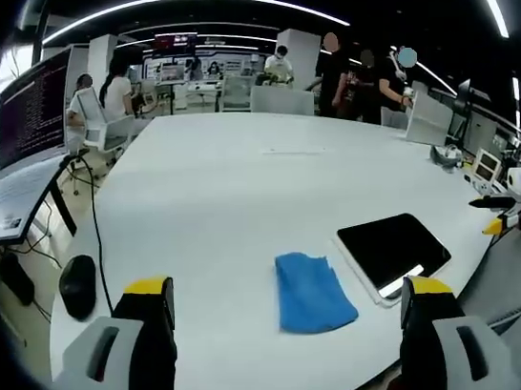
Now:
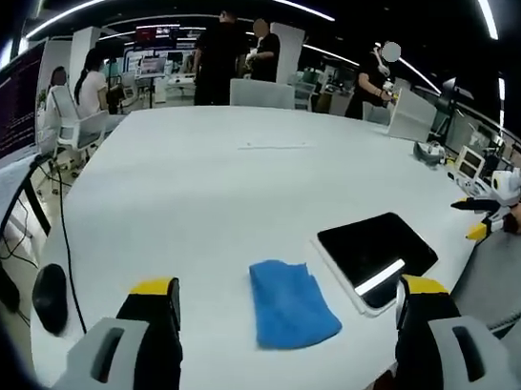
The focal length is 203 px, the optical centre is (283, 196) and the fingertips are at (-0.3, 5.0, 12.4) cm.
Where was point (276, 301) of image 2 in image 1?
[298, 289]
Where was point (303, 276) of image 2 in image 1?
[324, 268]
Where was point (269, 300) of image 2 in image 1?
[292, 289]
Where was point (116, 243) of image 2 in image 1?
[144, 239]
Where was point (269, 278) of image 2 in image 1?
[293, 269]
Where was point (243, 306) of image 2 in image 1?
[268, 295]
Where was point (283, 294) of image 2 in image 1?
[305, 283]
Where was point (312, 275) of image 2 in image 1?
[332, 267]
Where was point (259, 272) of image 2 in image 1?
[283, 263]
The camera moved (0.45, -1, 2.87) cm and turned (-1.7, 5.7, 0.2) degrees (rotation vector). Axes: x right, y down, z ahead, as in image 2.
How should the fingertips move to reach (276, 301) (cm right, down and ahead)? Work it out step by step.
In image 1: (298, 289)
Lens distortion: too large to triangulate
Depth by eye ≈ 21.0 cm
Right of the camera ≈ -0.8 cm
Down from the camera ≈ 12.0 cm
From the fingertips = (right, down, depth) − fingertips = (-0.8, 12.0, 21.0) − (-0.3, 5.0, 12.4) = (-0.5, 7.0, 8.6) cm
If I closed now, would that point be between the fingertips? no
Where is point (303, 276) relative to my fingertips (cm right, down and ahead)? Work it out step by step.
In image 1: (324, 268)
Lens distortion: small
Without the rotation = (324, 268) rotated by (1.7, -5.7, -0.2) degrees = (303, 260)
Shift in y = 260 − 276 = -16 px
Pixels from centre = 260 − 196 = 64 px
Depth = (focal length × move down − pixels from centre × move ahead) / shift = (203 × (-1) − 64 × 2.87) / (-16) = (-203 − 183.68) / (-16) = -386.68 / (-16) = 24.2 cm
Right of the camera ≈ 2.5 cm
Down from the camera ≈ 10.1 cm
From the fingertips = (right, down, depth) − fingertips = (2.5, 10.1, 24.2) − (-0.3, 5.0, 12.4) = (2.8, 5.1, 11.8) cm
If I closed now, would that point be between the fingertips? no
